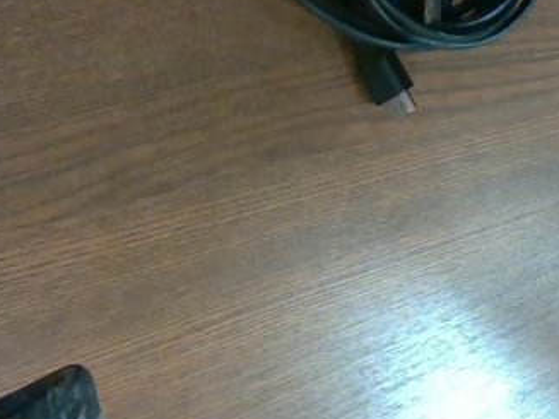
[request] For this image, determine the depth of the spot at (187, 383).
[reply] 0.257m
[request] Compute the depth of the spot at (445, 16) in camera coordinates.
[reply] 0.253m
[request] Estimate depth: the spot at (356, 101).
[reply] 0.270m
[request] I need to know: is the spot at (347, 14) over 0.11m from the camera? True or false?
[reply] True
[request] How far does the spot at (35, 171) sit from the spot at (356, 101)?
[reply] 0.141m
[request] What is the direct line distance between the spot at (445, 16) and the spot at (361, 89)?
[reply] 0.053m
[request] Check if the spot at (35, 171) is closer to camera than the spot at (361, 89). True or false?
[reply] True
